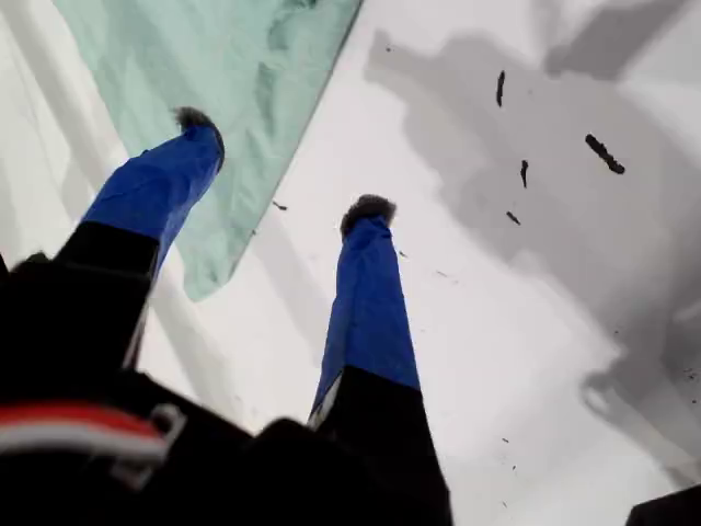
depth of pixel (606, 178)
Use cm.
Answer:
17.6 cm
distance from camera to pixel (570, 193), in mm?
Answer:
186 mm
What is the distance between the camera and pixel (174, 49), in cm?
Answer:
32.4 cm
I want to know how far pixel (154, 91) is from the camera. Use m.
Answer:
0.354 m
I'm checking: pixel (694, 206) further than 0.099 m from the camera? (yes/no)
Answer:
yes
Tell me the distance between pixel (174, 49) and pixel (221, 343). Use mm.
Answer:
199 mm
